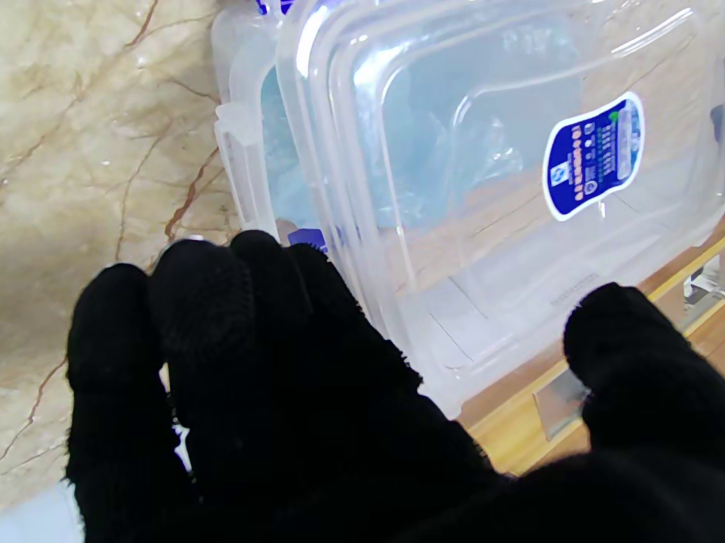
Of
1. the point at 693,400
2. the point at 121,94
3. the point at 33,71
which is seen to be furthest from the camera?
the point at 121,94

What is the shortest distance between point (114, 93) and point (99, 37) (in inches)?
0.92

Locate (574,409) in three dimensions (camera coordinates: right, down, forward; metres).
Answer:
(0.211, 0.138, 0.421)

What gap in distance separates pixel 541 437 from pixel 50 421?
422 millimetres

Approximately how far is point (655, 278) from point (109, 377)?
0.602 metres

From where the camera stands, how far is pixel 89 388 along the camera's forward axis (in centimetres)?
8.4

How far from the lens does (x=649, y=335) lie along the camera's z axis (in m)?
0.088

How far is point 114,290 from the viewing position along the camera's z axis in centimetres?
9.1

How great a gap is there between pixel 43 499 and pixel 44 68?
0.391 m

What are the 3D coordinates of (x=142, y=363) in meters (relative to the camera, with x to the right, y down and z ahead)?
(-0.047, 0.020, 0.086)

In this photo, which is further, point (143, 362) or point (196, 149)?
point (196, 149)

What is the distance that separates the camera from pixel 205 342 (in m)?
0.079

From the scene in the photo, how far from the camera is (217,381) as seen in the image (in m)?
0.079

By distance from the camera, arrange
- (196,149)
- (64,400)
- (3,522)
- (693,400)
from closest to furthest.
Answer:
(693,400), (196,149), (64,400), (3,522)

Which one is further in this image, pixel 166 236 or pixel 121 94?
pixel 166 236

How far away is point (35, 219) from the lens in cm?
19.4

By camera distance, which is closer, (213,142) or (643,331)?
(643,331)

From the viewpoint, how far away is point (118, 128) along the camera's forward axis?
187 millimetres

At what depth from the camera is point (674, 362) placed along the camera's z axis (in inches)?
3.17

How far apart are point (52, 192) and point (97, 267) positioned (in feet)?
0.180

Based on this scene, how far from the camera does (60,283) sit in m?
0.225

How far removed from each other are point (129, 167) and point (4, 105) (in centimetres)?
5.4

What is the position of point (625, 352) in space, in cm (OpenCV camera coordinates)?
(5.3, 1.6, 8.5)
